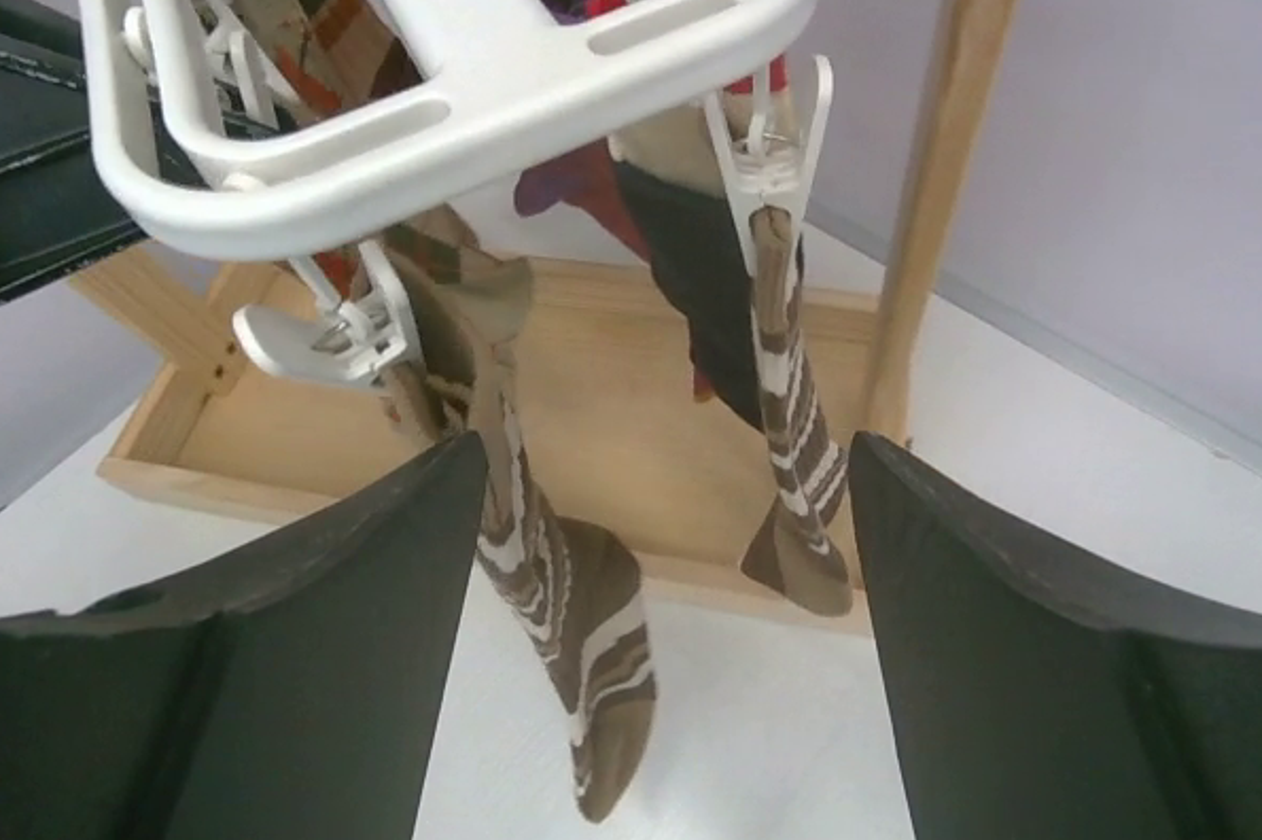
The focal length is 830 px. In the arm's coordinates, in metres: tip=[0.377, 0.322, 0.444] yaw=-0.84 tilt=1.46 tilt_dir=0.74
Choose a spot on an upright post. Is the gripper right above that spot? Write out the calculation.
Upright post: at (961, 113)
Spot straight below the gripper: (734, 764)
Error right in the image ~ 0.092 m
Error up in the image ~ 0.147 m
Image right, in the arm's axes = (cos(yaw), sin(yaw)) = (cos(-0.84), sin(-0.84)) = (0.667, -0.745)
Image up, in the arm's axes = (-sin(yaw), cos(yaw)) = (0.745, 0.667)
Move = error right * image right + error up * image up = 0.092 * (0.667, -0.745) + 0.147 * (0.745, 0.667) = (0.171, 0.030) m
Goal = tip + move = (0.377, 0.322) + (0.171, 0.030) = (0.548, 0.352) m
Distance to move = sqrt(0.171**2 + 0.030**2) = 0.174 m
Lined up (within 0.02 m)? 0.174 >= 0.02, so no
